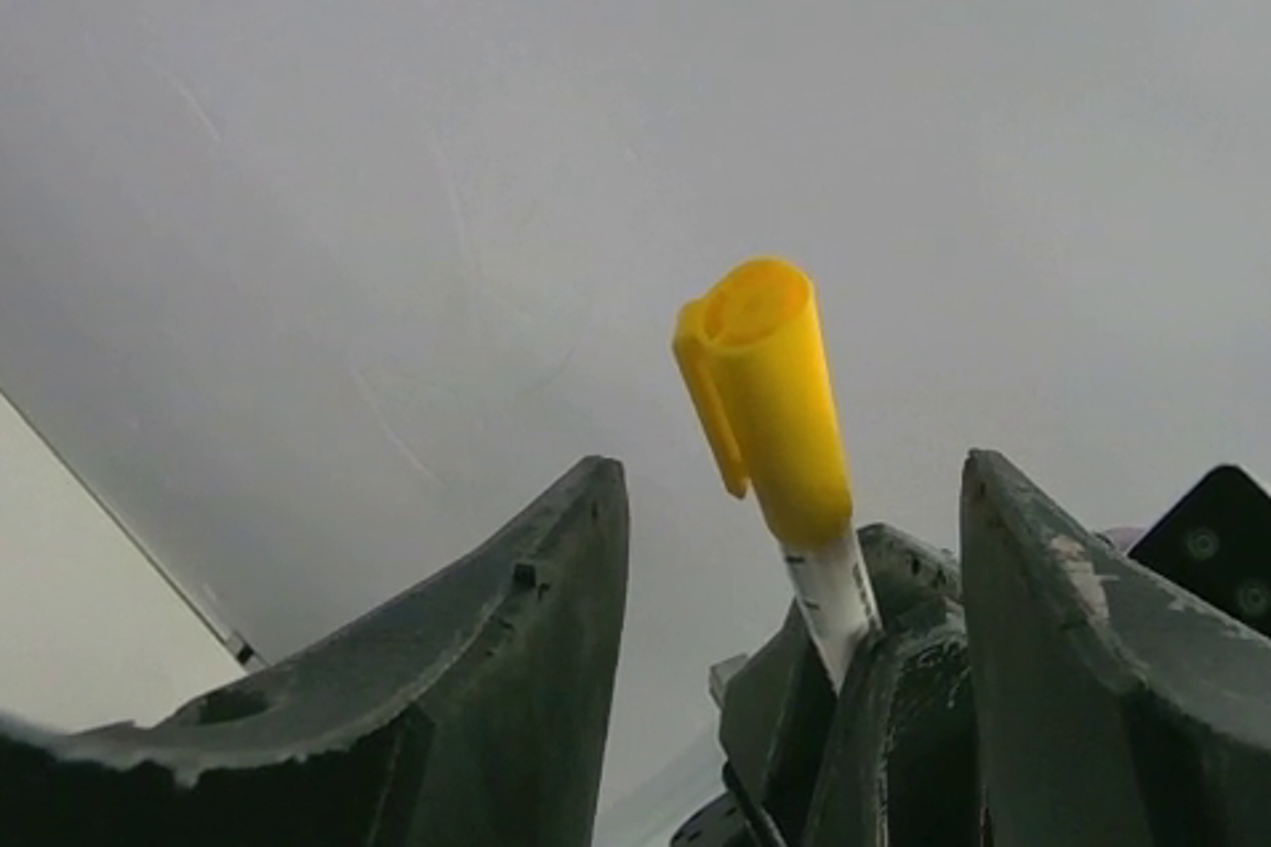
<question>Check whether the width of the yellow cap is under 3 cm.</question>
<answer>Yes.</answer>
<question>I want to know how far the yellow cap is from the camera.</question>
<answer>I'd say 11.0 cm.</answer>
